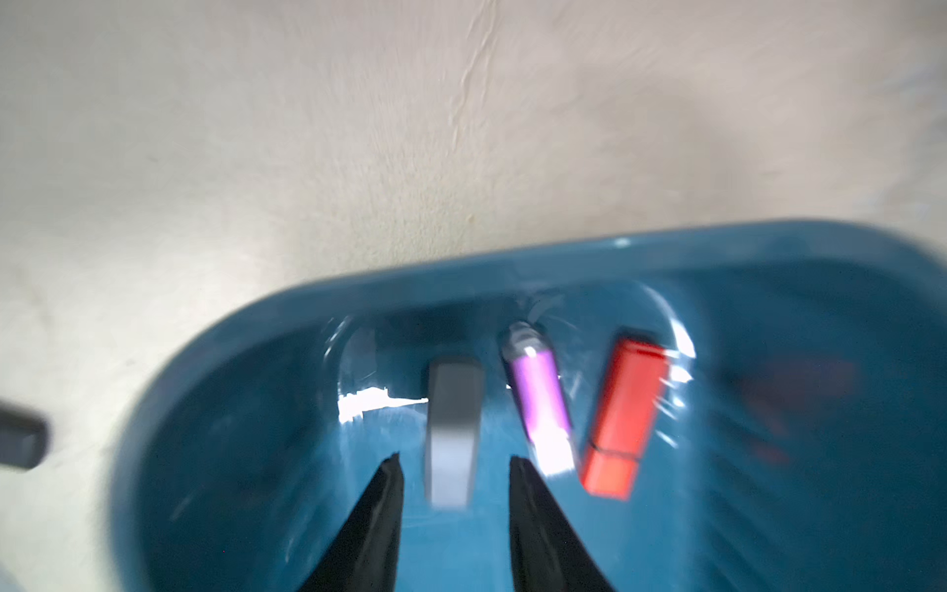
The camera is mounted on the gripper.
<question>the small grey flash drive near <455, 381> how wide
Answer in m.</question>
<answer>0.017 m</answer>
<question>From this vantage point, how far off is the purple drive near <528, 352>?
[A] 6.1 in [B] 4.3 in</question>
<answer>B</answer>
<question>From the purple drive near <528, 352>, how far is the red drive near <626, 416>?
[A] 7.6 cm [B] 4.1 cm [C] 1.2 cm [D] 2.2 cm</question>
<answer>B</answer>
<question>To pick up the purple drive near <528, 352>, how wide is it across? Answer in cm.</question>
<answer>1.5 cm</answer>
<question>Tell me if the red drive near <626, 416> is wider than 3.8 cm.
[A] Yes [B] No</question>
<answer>B</answer>
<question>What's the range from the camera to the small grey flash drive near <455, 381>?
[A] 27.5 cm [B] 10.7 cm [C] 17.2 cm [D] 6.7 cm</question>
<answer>B</answer>
